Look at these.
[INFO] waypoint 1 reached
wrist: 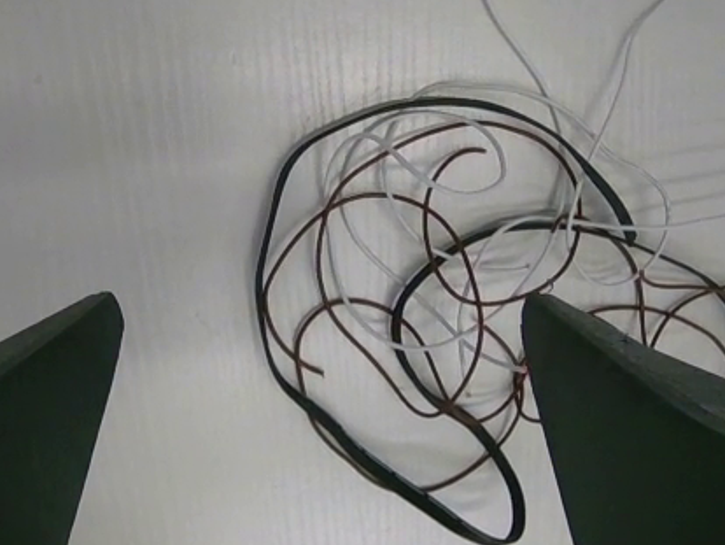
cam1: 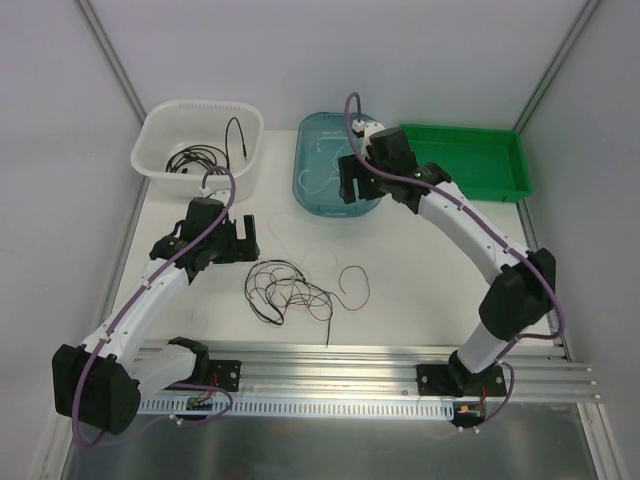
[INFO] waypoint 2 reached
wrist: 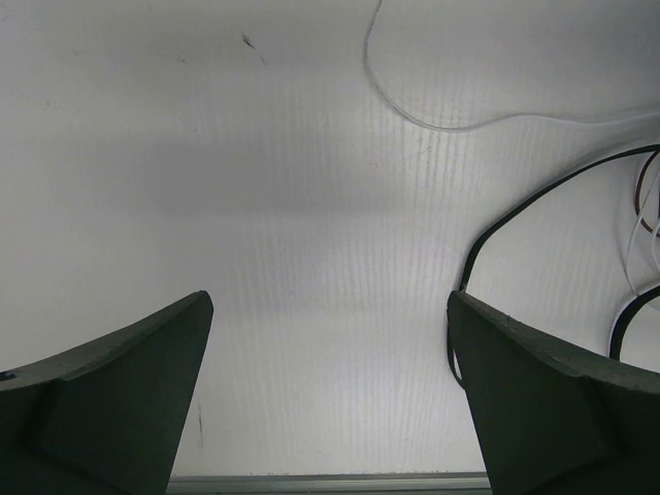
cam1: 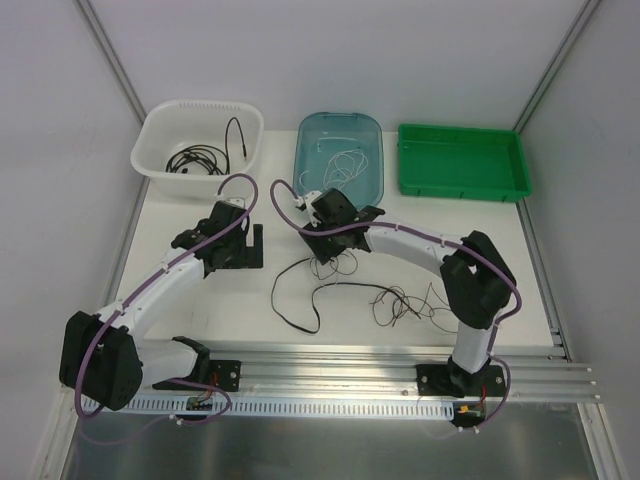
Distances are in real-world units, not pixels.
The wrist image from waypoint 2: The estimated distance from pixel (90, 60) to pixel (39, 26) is 0.026 m.
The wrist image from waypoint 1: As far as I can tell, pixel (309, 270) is 0.267 m from the camera.
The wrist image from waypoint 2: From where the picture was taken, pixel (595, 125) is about 0.206 m away.
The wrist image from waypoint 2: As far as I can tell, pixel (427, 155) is 0.213 m from the camera.
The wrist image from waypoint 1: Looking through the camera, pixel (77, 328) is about 0.123 m away.
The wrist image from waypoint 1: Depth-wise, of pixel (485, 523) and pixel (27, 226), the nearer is pixel (27, 226).
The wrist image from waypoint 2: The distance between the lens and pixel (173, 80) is 0.203 m.
